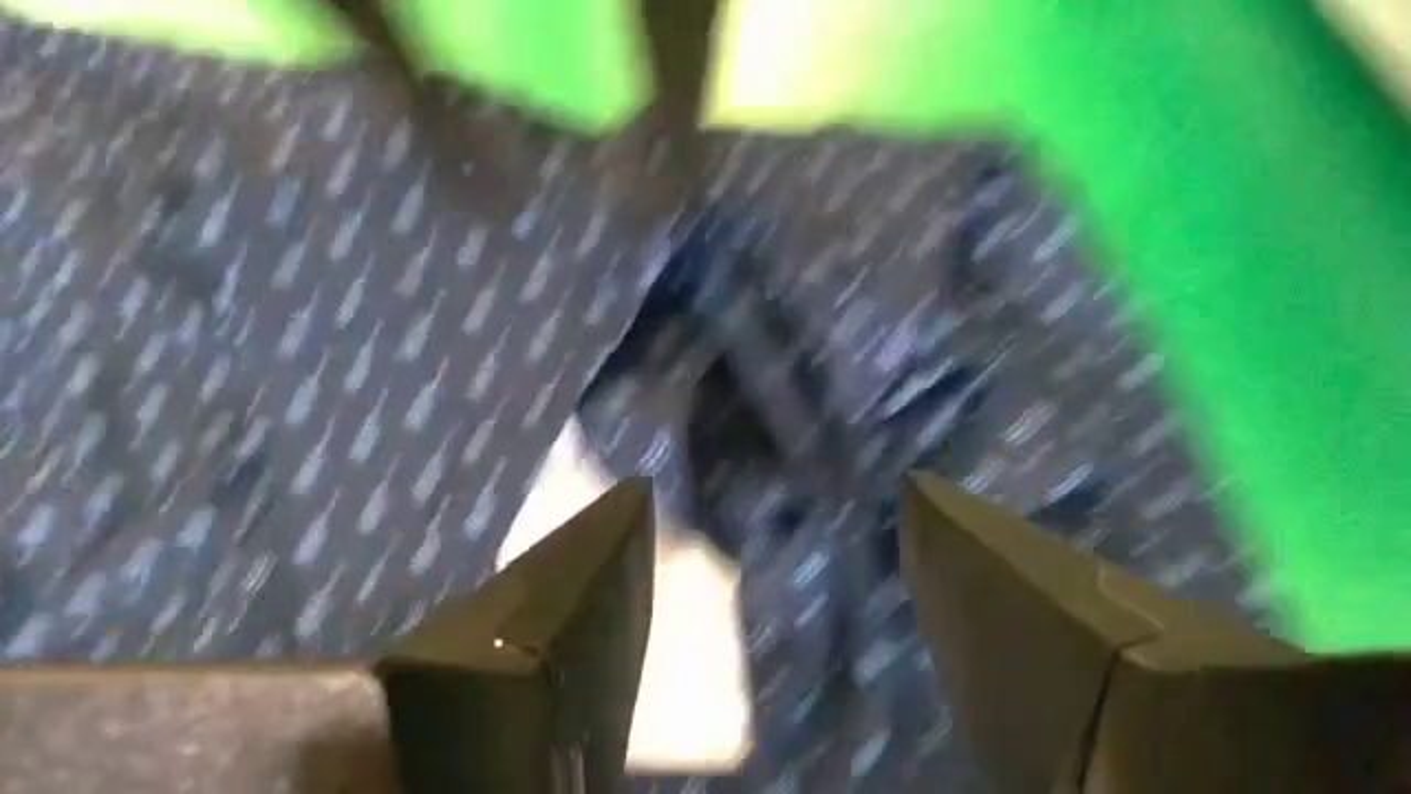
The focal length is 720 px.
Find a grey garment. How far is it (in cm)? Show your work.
Position in the image: (878, 334)
Opposite edges: (668, 500), (1163, 398)
Size in the image = sqrt((1163 - 668)^2 + (500 - 398)^2) = 505 px
Actual size: about 13.5 cm
Distance = focal length * actual size / size in the image = 720 * 13.5 / 505 = 19.2 cm
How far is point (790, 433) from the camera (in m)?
0.191
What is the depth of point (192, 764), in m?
0.036
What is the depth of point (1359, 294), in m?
0.201
